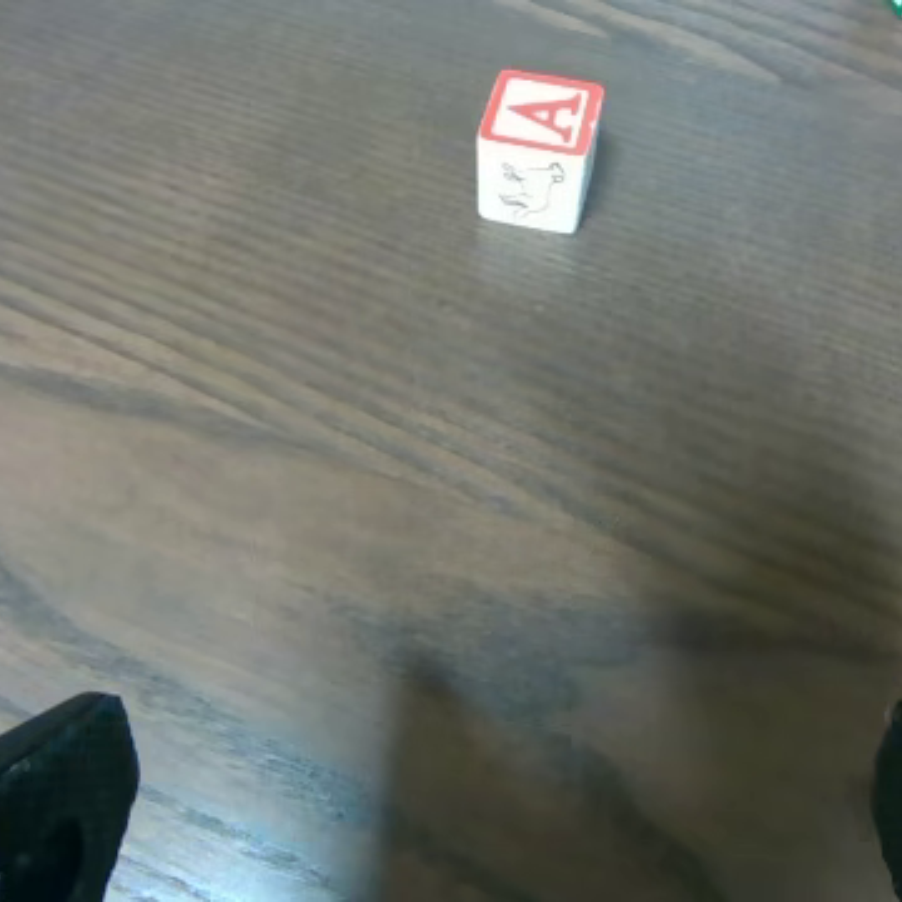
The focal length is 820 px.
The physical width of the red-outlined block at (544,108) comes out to three centimetres.
